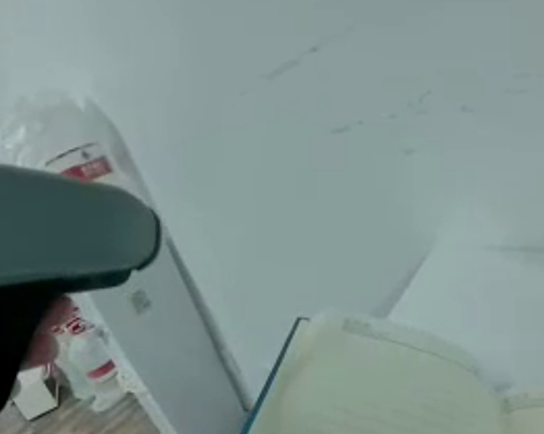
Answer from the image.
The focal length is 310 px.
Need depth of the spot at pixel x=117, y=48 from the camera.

approx. 70.4 cm

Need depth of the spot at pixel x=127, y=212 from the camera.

approx. 8.9 cm

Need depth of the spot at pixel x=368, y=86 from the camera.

approx. 43.5 cm

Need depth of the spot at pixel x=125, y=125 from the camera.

approx. 81.1 cm

